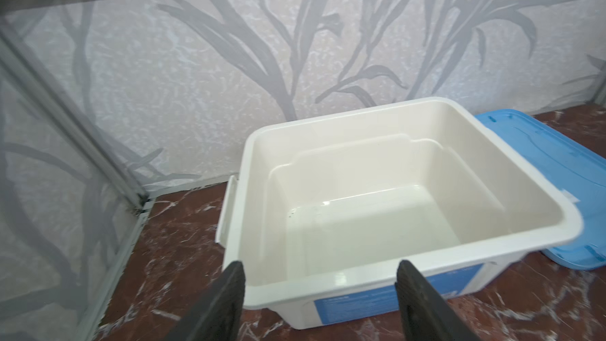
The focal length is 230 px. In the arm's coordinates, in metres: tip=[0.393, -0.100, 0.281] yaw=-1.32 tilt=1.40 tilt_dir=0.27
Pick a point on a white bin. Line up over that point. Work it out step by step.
White bin: at (348, 276)
Going straight down, the gripper lands: below the image
Error right in the image ≈ 0.014 m
Error up in the image ≈ 0.045 m
Image right, in the arm's axes = (cos(yaw), sin(yaw)) = (cos(-1.32), sin(-1.32)) = (0.248, -0.969)
Image up, in the arm's axes = (-sin(yaw), cos(yaw)) = (0.969, 0.248)
Move = error right · image right + error up · image up = 0.014 · (0.248, -0.969) + 0.045 · (0.969, 0.248) = (0.047, -0.002) m
New position = tip + move = (0.393, -0.100) + (0.047, -0.002) = (0.440, -0.102) m
Length of the move = √(0.047² + (-0.002)²) = 0.047 m
Already lined up (within 0.02 m)? 0.047 ≥ 0.02, so no
